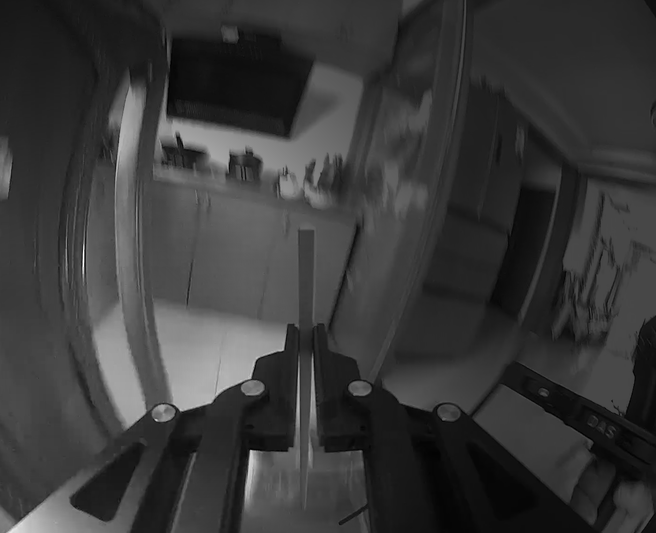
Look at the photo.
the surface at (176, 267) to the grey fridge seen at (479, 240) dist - 179 centimetres
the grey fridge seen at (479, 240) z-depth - 162 centimetres
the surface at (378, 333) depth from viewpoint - 117 centimetres
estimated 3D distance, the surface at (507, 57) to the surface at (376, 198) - 222 centimetres
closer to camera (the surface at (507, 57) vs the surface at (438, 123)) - the surface at (438, 123)
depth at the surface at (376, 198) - 150 centimetres
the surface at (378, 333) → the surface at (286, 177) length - 115 centimetres
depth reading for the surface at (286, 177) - 177 centimetres
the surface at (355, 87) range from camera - 184 centimetres
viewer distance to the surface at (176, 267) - 139 centimetres
